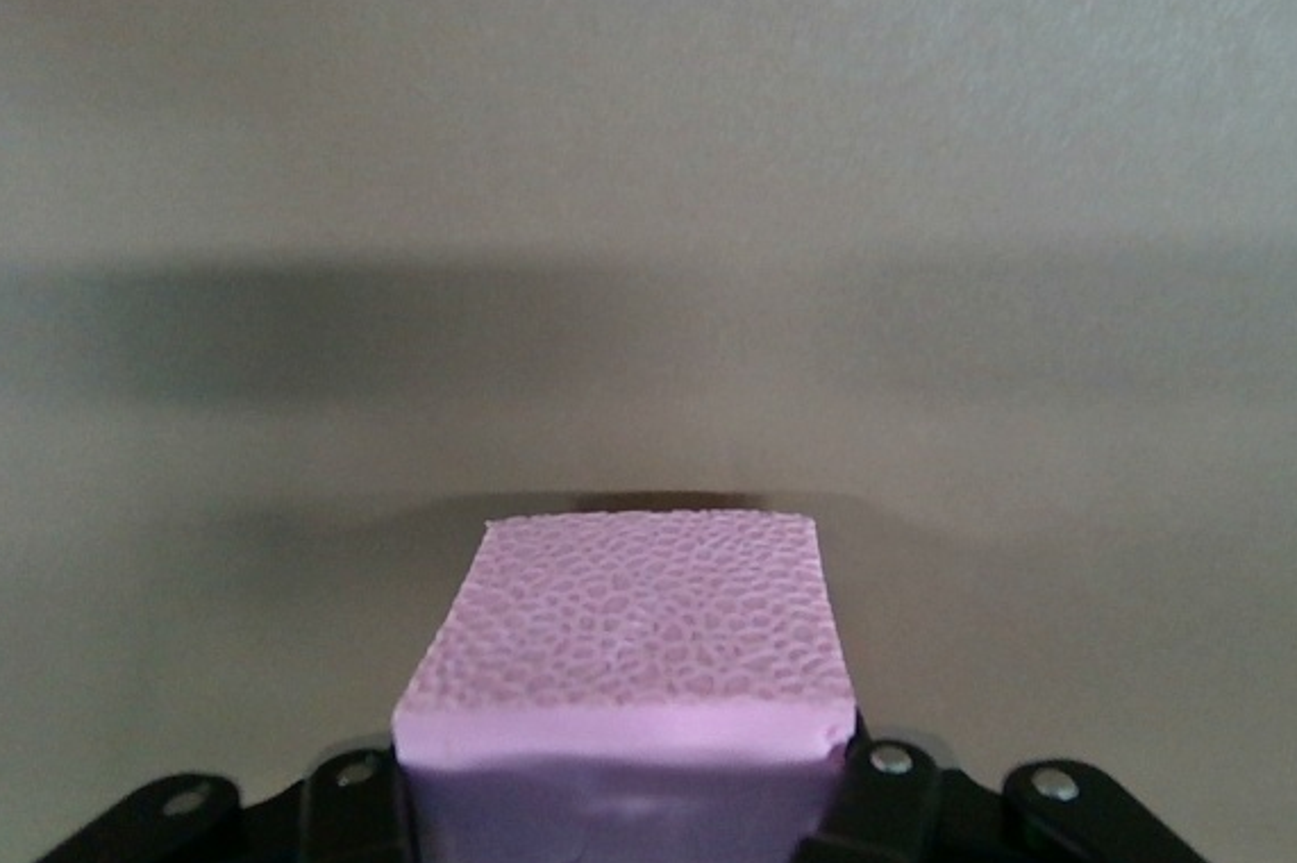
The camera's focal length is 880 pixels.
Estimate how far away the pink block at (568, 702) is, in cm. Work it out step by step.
Real size ≈ 5.7 cm
Edge pixels: (400, 702), (855, 702)
Apparent size = 855 - 400 = 455 px
Distance = focal length * real size / apparent size = 880 * 5.7 / 455 = 11.0 cm
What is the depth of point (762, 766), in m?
0.108
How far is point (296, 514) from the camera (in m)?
0.197
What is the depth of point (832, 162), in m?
0.172
